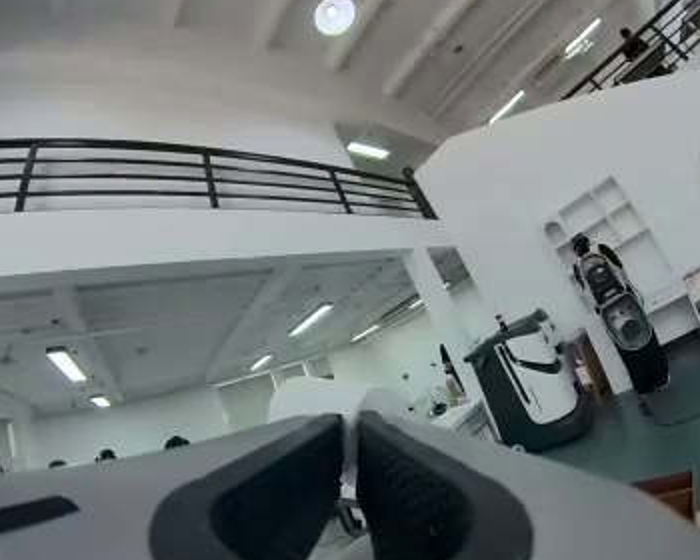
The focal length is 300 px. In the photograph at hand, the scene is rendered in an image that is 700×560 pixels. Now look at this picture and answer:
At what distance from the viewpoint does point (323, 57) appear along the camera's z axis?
14.652 feet

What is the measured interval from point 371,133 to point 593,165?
12.036ft

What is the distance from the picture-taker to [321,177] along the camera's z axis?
337.1 cm

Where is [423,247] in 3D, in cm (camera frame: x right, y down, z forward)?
(86.0, -38.6, 349.0)

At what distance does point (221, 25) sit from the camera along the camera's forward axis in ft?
10.935

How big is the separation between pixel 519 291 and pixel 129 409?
269.76 inches

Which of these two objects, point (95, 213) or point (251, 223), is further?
point (251, 223)

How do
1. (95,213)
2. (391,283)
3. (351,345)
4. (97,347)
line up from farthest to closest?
1. (351,345)
2. (391,283)
3. (97,347)
4. (95,213)

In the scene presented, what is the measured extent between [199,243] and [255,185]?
3.595 feet

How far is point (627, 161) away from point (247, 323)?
471.1cm

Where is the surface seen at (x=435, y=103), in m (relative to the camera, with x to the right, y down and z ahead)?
(1.925, -4.001, 6.096)

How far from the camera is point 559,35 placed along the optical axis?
4.827 m

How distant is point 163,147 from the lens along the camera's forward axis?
2374 millimetres

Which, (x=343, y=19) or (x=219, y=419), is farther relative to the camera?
(x=219, y=419)

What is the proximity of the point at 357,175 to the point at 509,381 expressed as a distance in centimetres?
287.8

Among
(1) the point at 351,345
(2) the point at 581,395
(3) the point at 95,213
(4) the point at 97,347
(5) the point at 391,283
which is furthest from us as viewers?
(1) the point at 351,345

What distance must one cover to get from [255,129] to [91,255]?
2408 mm

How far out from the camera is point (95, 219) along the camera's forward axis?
1.624m

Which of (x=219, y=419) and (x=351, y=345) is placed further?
(x=351, y=345)

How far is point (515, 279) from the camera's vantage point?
326.2cm

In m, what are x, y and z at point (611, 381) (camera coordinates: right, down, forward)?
(2.367, 0.940, 2.183)

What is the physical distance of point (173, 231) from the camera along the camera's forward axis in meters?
1.937

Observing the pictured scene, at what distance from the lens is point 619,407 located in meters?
1.933
